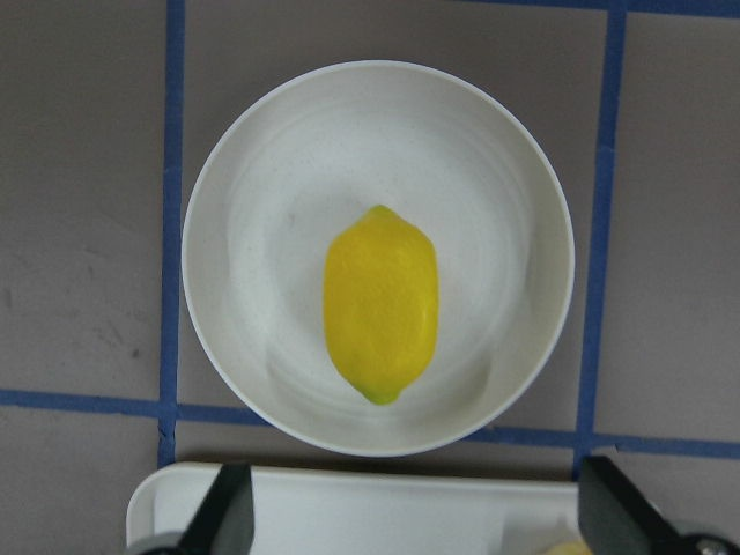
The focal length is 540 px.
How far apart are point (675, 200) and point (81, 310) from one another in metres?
0.336

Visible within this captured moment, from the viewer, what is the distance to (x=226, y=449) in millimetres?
312

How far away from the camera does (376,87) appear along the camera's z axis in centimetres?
27.4

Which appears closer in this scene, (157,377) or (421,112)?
(421,112)

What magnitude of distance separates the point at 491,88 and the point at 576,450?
20.8cm

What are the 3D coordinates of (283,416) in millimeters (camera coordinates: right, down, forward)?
(-47, 74, 286)

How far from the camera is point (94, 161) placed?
29.7 centimetres

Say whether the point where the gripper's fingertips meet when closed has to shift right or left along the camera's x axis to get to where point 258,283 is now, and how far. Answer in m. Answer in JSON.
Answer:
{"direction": "left", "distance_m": 0.075}

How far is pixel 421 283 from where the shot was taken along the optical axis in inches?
9.59

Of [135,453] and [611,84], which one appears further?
[135,453]

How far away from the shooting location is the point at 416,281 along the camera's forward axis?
9.56 inches

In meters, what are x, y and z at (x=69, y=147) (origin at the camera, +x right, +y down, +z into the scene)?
(-0.167, -0.072, 0.296)

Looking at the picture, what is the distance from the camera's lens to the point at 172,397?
1.014 ft

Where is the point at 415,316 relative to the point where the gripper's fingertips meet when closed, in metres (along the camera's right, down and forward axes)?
(0.008, -0.040, 0.081)

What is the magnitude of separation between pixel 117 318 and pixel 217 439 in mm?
90

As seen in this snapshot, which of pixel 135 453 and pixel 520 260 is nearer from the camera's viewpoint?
pixel 520 260

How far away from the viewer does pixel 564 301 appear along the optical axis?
0.897ft

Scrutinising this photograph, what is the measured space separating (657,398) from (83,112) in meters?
0.357

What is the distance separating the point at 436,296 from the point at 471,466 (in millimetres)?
119

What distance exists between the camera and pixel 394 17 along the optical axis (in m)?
0.286

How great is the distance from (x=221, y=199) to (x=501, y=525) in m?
0.242

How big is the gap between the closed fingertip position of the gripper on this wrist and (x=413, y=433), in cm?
13.5

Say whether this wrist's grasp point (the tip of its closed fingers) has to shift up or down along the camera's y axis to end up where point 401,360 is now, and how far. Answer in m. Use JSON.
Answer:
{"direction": "up", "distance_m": 0.020}

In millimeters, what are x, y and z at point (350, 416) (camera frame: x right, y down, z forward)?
(-12, 77, 298)

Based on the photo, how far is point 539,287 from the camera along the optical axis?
0.288 metres
